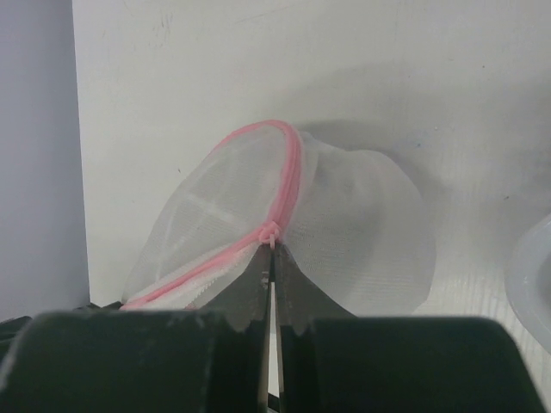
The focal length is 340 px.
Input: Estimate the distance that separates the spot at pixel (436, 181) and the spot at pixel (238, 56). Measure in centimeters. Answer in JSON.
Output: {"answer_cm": 26}
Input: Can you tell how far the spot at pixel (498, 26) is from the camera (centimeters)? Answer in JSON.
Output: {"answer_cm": 25}
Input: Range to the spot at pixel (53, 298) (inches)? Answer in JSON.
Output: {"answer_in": 28}
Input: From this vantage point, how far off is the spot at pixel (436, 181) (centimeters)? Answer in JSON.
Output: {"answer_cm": 28}
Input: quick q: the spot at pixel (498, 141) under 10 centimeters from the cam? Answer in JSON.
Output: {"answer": false}
